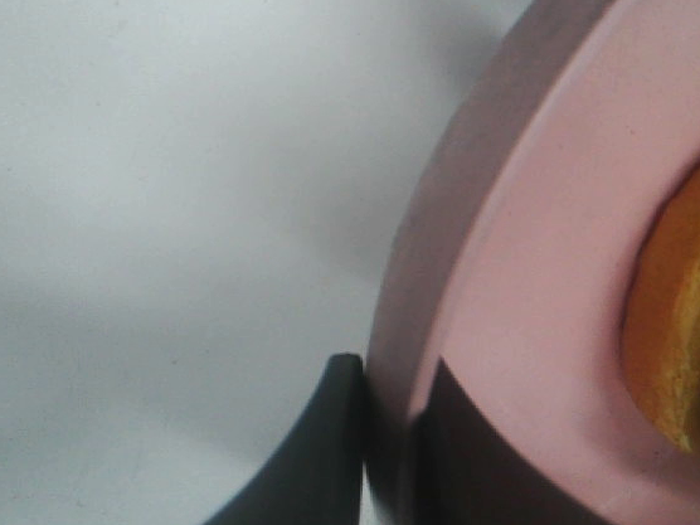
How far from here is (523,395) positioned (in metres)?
0.14

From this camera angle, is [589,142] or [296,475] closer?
[296,475]

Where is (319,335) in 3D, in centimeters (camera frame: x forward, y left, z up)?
(26.6, 1.3, -3.1)

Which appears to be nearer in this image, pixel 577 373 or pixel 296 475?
pixel 296 475

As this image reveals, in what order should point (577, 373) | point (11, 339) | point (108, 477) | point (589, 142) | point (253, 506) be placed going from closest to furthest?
point (253, 506), point (589, 142), point (577, 373), point (11, 339), point (108, 477)

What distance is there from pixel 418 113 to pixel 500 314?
0.442 feet

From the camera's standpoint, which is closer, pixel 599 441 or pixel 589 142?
pixel 589 142

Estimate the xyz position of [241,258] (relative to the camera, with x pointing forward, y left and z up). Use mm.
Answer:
(230, 40, 1)

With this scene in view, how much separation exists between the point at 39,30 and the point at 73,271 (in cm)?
7.2

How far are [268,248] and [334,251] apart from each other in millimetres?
29

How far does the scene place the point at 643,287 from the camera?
0.489ft

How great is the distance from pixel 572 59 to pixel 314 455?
5.9 centimetres

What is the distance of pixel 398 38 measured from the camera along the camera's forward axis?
228mm

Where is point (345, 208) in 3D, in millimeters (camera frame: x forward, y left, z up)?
(246, 2, 21)

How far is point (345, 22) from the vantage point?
0.704ft

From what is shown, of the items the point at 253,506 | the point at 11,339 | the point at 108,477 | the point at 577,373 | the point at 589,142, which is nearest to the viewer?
the point at 253,506

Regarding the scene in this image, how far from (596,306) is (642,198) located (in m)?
0.03

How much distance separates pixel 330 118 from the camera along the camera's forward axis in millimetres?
226

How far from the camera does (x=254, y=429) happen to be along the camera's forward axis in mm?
269

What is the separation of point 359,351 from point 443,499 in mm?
210

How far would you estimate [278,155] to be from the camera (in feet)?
0.72

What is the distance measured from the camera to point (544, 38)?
0.08 meters

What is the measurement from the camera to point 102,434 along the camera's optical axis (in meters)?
0.23
